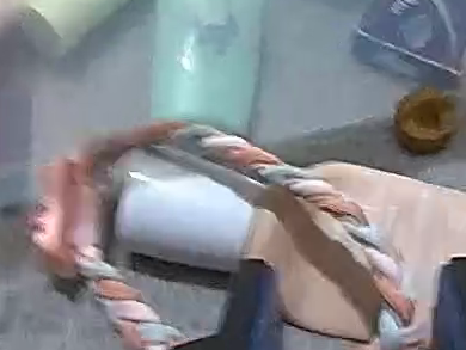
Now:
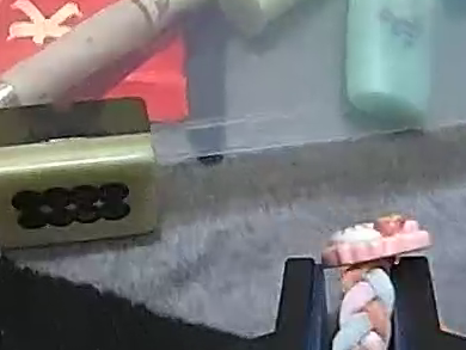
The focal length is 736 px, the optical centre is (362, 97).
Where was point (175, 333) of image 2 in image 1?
out of view
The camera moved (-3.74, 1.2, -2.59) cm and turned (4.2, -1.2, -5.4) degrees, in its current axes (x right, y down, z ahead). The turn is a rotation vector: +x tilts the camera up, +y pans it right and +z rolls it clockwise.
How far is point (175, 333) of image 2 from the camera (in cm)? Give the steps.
Same point in image 1: out of view, so can't triangulate
Estimated depth ~ 13.0 cm
